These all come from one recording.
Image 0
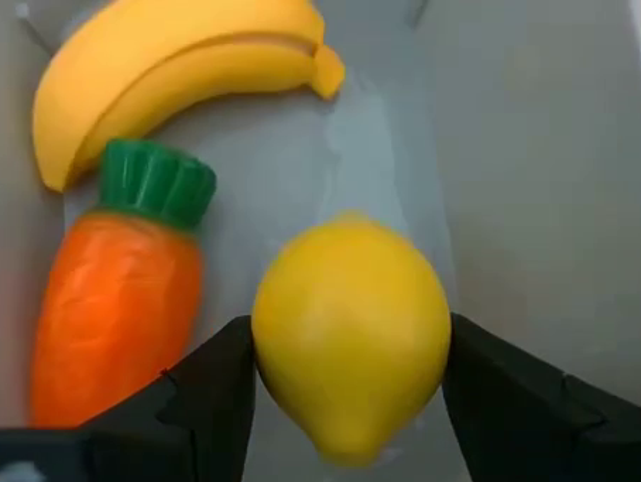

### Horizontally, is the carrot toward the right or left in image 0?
left

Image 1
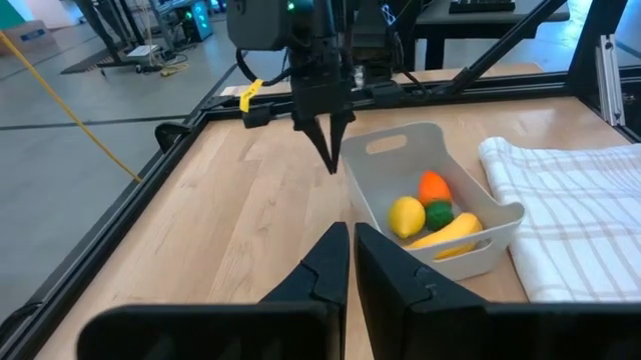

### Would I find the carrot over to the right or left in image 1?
right

